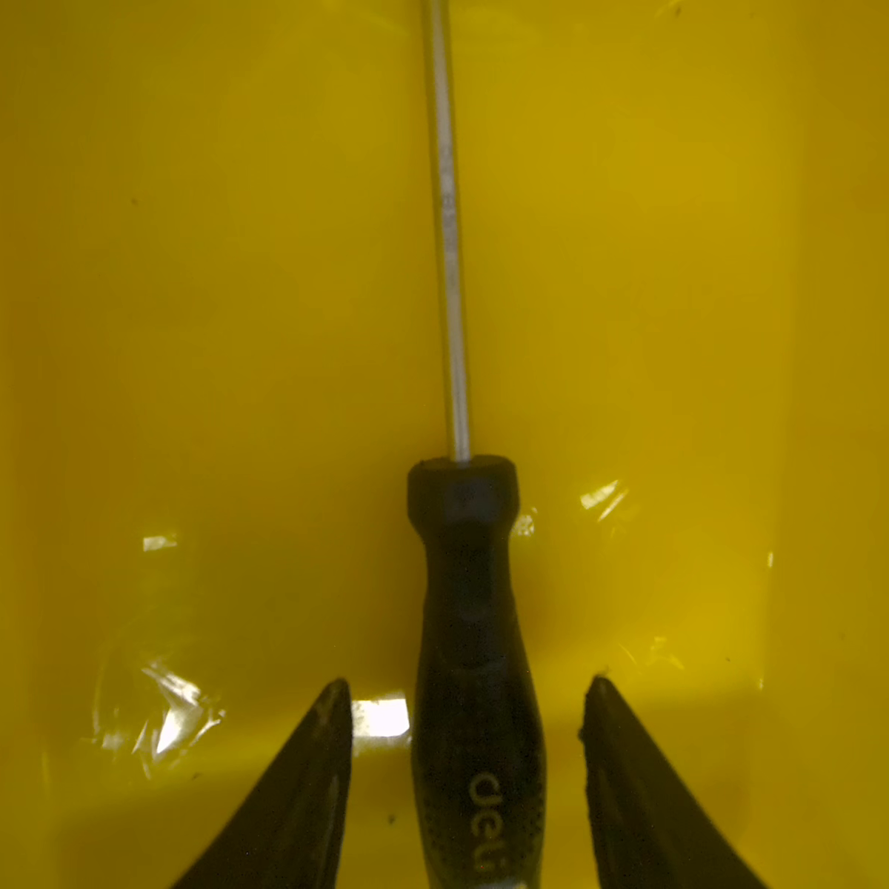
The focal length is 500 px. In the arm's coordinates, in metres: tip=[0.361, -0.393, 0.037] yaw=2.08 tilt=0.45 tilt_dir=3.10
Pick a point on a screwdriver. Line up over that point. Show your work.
Screwdriver: at (475, 751)
Where the gripper would land: (470, 719)
Offset right in the image ≈ 0.001 m
Offset up in the image ≈ -0.006 m
Image right, in the arm's axes = (cos(yaw), sin(yaw)) = (cos(2.08), sin(2.08)) = (-0.487, 0.873)
Image up, in the arm's axes = (-sin(yaw), cos(yaw)) = (-0.873, -0.487)
Move = offset right × image right + offset up × image up = 0.001 × (-0.487, 0.873) + (-0.006) × (-0.873, -0.487) = (0.005, 0.004) m
Target = tip + move = (0.361, -0.393) + (0.005, 0.004) = (0.366, -0.389) m
Distance to move = √(0.005² + 0.004²) = 0.006 m
Lined up before the move (within 0.02 m)? 0.006 < 0.02, so yes
